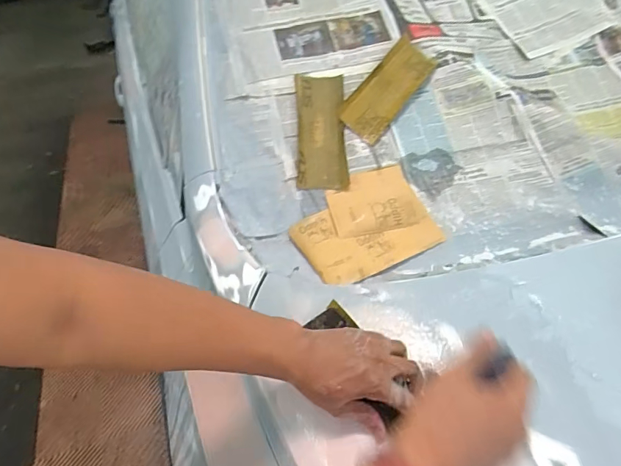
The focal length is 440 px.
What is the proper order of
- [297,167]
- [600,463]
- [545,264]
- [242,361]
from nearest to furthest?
[242,361], [600,463], [545,264], [297,167]

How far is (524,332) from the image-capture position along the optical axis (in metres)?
0.603

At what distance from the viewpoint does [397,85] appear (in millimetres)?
824

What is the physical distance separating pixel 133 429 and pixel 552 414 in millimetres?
1376

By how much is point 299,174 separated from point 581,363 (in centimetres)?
49.1

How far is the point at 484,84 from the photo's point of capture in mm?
840

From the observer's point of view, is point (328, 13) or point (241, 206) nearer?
point (241, 206)

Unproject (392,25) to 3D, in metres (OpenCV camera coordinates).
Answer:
(0.161, -0.411, 0.878)

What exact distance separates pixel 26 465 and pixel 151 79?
1395 mm

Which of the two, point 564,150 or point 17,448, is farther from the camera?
point 17,448

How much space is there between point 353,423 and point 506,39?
2.664 feet

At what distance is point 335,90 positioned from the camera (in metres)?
0.827

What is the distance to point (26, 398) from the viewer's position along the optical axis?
1.556 m

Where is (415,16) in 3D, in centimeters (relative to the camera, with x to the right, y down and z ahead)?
(21.3, -43.9, 90.2)

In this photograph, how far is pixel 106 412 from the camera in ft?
4.985

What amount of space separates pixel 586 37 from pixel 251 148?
0.754 m

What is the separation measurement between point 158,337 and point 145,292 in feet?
0.128

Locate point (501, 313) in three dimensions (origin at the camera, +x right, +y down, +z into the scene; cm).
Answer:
(26.7, 11.2, 62.3)

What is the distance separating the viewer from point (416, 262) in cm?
71.1

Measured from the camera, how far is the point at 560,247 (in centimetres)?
71.6

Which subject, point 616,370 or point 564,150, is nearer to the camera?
point 616,370

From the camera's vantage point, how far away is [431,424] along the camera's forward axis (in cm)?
34.8

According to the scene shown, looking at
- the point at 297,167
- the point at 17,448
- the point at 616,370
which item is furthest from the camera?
the point at 17,448
